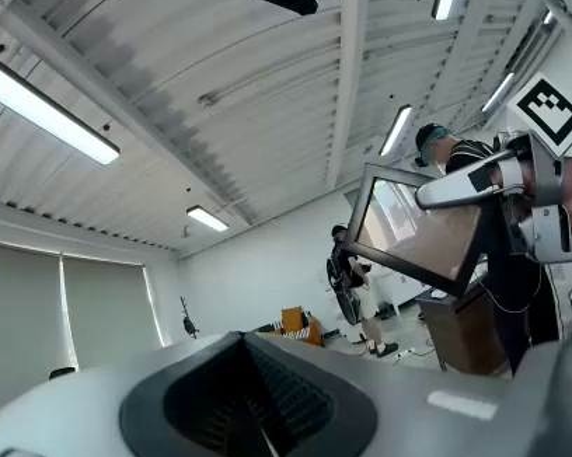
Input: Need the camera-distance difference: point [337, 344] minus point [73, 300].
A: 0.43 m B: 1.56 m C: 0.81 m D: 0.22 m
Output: B
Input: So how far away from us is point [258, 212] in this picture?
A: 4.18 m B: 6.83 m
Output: A
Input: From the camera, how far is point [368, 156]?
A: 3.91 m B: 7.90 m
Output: A
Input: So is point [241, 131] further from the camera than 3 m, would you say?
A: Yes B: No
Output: B
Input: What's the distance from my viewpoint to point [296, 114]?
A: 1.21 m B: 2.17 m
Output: B
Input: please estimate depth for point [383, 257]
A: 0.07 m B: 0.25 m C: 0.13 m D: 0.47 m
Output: B
